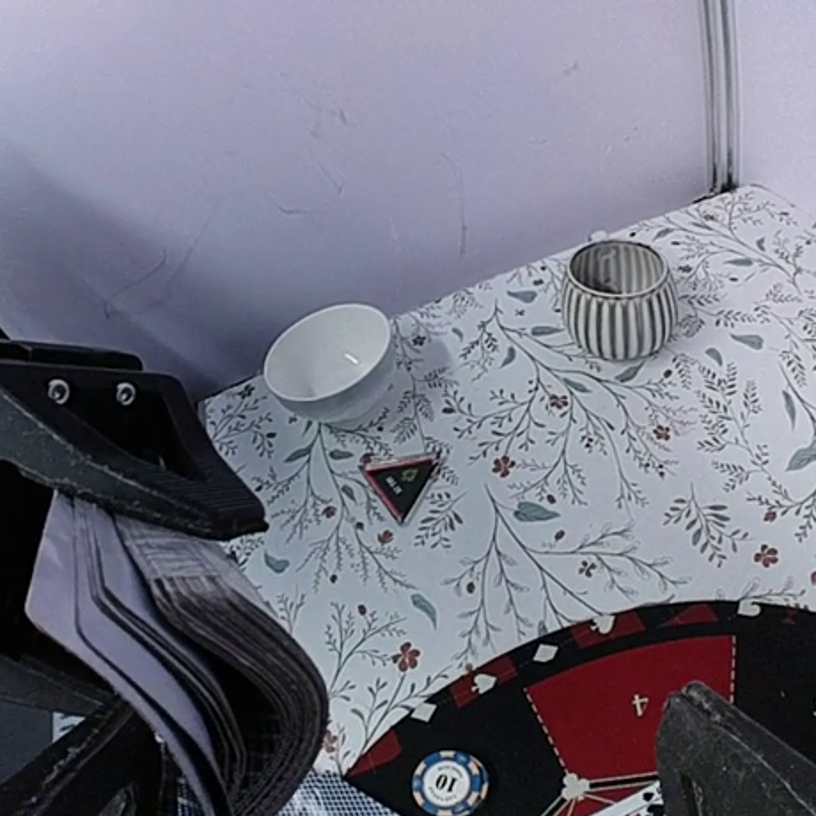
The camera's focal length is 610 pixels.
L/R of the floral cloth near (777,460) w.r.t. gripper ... right
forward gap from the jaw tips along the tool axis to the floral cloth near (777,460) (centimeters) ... 27.1
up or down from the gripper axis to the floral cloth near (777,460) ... down
